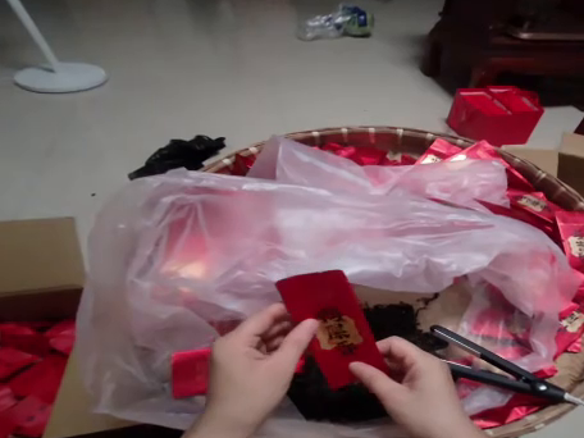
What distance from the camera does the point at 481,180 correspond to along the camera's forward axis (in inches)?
20.57

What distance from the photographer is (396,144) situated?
29.36 inches

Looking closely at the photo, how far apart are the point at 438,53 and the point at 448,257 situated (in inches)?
81.90

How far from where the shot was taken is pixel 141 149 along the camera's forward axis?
169.1 cm

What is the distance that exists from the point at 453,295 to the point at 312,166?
0.29 meters

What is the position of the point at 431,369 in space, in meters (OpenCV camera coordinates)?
(0.110, 0.160, 0.292)

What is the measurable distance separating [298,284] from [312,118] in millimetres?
1753

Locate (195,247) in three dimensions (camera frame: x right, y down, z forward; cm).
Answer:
(-8.1, 3.4, 37.5)

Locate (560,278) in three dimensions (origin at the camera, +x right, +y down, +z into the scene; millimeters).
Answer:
(305, 89, 397)

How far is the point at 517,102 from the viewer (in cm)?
153.2

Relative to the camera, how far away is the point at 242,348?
29.0 centimetres

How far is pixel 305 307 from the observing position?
1.034 ft

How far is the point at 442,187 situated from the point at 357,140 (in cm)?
28.5

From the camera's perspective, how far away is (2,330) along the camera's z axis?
76.7 centimetres

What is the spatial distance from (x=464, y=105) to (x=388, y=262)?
144.0cm

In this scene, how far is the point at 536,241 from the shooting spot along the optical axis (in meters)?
0.41

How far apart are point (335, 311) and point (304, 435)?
15.6cm

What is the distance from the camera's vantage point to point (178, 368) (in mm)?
398
